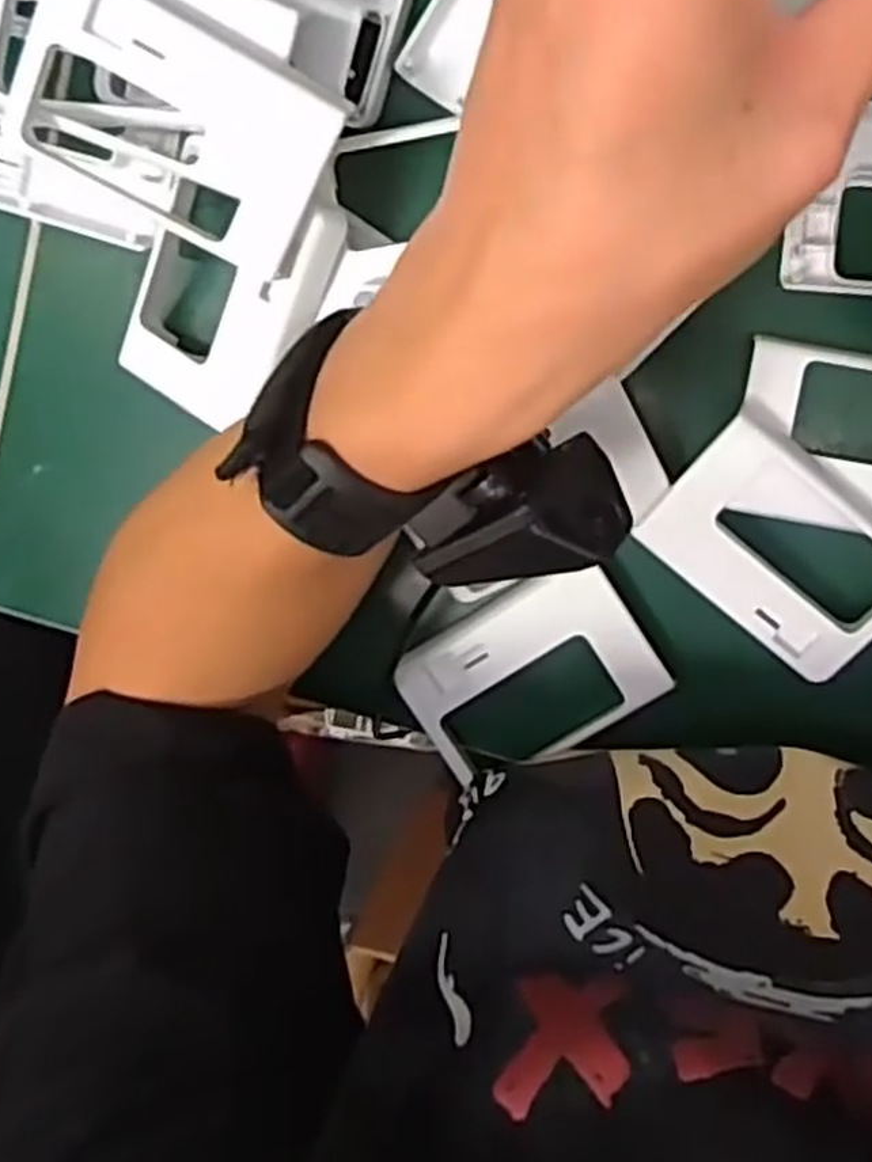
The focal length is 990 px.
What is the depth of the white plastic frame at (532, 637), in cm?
38.4
